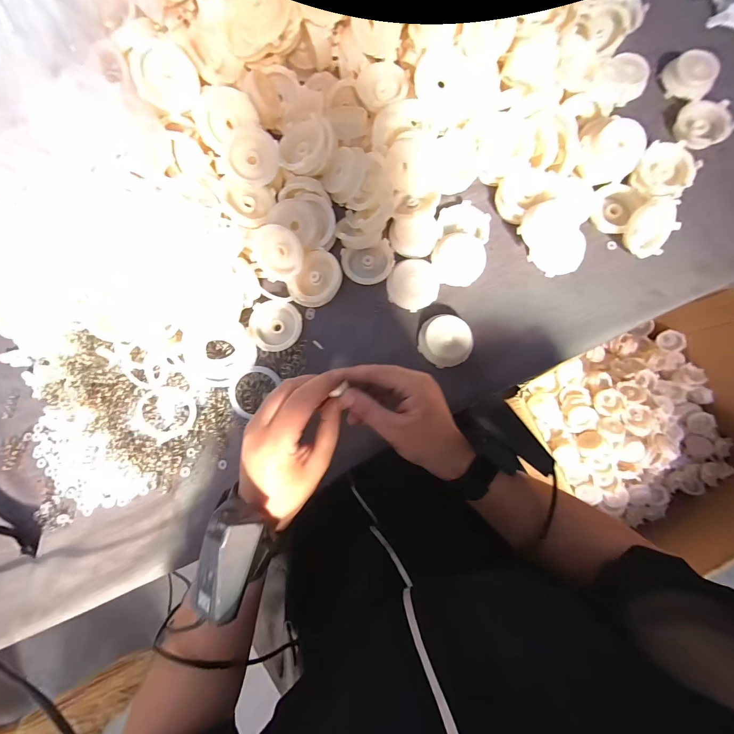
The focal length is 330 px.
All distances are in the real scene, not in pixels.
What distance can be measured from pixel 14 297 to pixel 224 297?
8.56 inches

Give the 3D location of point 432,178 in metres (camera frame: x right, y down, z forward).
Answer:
(0.072, -0.208, 0.365)

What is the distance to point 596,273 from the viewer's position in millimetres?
358

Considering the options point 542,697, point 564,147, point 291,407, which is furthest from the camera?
point 564,147

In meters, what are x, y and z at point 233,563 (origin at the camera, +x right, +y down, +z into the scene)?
(-0.083, 0.121, 0.209)

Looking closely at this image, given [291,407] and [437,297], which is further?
[437,297]

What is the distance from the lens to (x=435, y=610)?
325mm

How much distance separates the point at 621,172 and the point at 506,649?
1.519 feet

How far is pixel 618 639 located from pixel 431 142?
17.79 inches

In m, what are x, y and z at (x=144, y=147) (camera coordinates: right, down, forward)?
(-0.219, -0.217, 0.324)

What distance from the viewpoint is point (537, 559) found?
0.283m

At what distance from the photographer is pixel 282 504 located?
0.240 metres

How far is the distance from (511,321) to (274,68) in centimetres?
37.5

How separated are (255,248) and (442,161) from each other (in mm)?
223

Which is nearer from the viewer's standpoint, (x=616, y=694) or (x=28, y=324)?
(x=616, y=694)

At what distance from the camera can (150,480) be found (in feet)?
1.140

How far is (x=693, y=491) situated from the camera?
781 millimetres

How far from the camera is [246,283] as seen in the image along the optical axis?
33.4 centimetres

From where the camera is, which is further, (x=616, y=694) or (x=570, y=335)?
(x=570, y=335)

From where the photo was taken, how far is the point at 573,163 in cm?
33.9

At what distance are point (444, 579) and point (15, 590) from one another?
16.87 inches

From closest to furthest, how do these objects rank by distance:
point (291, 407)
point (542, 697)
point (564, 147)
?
1. point (291, 407)
2. point (542, 697)
3. point (564, 147)

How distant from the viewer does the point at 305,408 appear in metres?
0.229
